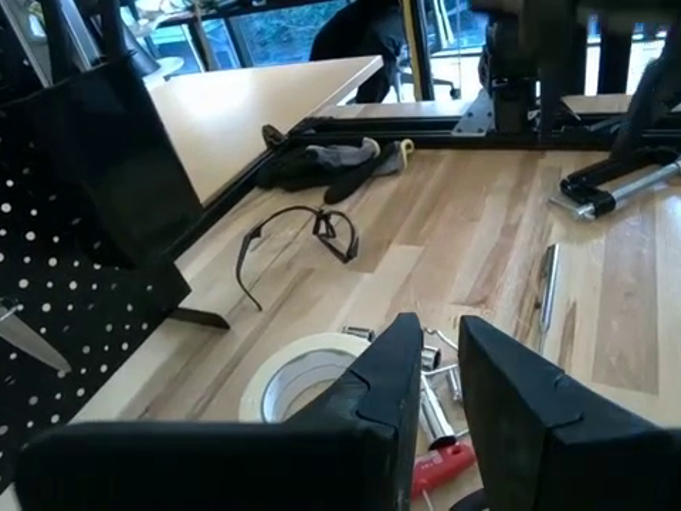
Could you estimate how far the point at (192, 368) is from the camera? About 0.464 metres.
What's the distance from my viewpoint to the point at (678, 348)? About 0.331 metres.
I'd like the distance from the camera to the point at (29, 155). About 0.333 metres.
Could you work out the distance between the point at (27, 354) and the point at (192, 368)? About 0.135 metres.
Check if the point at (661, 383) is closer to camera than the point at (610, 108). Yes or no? Yes.
